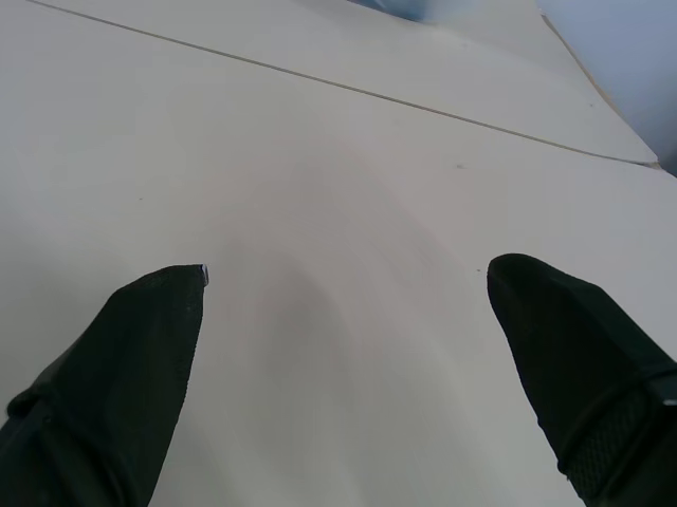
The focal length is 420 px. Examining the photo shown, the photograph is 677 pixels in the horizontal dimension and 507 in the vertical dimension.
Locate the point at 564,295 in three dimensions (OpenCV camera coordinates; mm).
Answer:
(40, 7, 72)

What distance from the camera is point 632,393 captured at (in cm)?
5.9

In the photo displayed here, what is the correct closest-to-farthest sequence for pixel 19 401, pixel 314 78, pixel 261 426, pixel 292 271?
1. pixel 19 401
2. pixel 261 426
3. pixel 292 271
4. pixel 314 78

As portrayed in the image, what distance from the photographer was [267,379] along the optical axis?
5.14 inches

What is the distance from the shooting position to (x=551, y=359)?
0.247 ft

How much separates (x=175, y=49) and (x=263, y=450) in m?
0.195

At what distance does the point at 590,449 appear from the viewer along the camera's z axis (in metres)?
0.066

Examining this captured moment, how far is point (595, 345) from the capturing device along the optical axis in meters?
0.065

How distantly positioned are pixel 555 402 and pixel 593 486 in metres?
0.013

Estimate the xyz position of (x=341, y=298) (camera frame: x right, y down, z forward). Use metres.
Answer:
(0.003, 0.017, 0.157)

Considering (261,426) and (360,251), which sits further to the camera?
(360,251)

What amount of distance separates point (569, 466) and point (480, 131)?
0.804ft

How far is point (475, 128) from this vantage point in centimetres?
27.7

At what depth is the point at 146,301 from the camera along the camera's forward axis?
7.3cm

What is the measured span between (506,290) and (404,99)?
7.88 inches

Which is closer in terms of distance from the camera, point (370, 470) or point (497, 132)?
point (370, 470)

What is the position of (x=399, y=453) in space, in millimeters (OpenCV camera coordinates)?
(20, 62, 128)

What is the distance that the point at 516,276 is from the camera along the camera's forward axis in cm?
8.9

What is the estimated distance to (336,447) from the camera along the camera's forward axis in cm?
12.6

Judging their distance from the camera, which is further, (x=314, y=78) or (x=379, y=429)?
(x=314, y=78)

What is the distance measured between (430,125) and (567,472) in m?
0.222

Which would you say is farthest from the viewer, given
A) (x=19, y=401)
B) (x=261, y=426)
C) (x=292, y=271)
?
(x=292, y=271)

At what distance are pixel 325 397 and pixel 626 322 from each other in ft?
0.300
